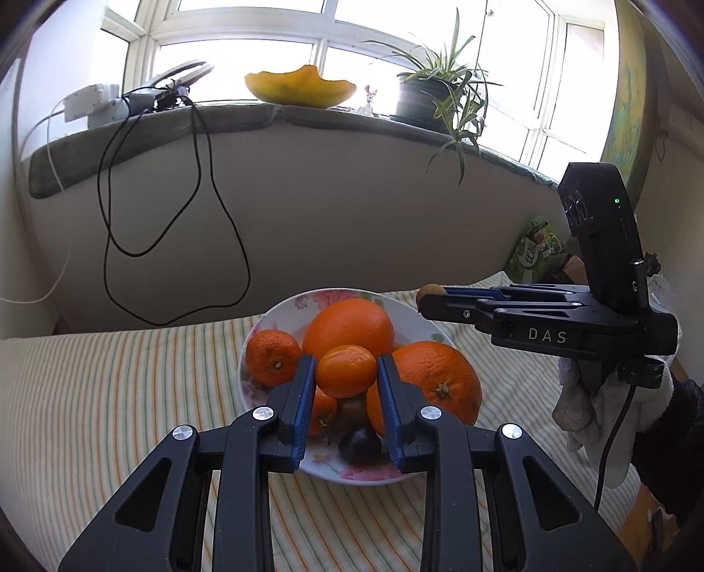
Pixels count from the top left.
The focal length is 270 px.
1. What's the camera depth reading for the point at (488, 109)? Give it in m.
1.173 m
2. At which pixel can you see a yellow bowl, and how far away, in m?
(302, 86), 0.286 m
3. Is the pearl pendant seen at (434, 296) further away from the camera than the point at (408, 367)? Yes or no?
This image doesn't seem to have a pearl pendant in it.
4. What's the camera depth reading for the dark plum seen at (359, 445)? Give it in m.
0.142 m
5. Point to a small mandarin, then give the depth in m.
(346, 370), 0.107 m
